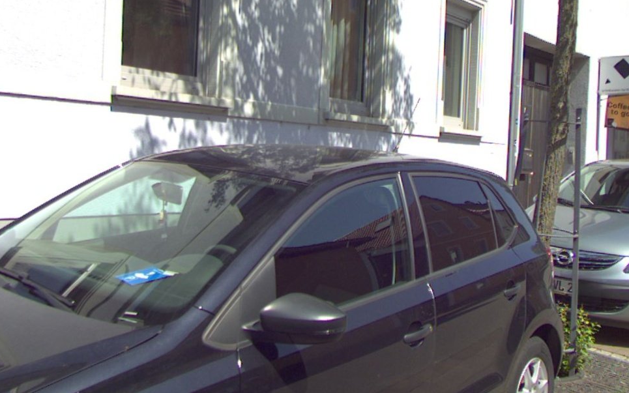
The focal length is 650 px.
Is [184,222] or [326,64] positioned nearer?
[184,222]

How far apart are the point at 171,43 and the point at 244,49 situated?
1128 millimetres

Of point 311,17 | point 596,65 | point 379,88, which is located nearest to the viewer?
point 311,17

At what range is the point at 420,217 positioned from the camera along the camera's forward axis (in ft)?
11.2

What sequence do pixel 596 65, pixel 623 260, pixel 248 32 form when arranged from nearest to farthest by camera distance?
1. pixel 623 260
2. pixel 248 32
3. pixel 596 65

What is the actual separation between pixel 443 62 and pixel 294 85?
386 cm

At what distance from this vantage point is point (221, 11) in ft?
18.3

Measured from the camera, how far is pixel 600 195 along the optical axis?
7730 millimetres

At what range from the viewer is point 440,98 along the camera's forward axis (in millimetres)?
8505

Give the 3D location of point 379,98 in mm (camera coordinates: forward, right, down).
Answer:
(7614, 737, -1108)

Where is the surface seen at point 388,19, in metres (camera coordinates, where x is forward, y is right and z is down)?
(7.53, 0.84, -1.98)

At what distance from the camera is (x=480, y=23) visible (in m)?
9.39

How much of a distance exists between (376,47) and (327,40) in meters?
0.66

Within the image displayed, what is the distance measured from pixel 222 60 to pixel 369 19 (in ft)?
8.56

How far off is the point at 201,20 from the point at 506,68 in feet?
19.1

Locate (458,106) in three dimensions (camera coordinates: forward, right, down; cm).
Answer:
(962, 207, -126)

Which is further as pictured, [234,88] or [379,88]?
[379,88]

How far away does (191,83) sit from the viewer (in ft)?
18.2

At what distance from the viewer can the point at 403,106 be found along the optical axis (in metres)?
7.89

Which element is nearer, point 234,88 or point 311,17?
point 234,88

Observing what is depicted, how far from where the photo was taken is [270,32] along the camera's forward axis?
6.00m

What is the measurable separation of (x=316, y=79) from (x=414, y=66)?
1.88 meters

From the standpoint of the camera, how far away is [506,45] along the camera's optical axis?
9.94 metres
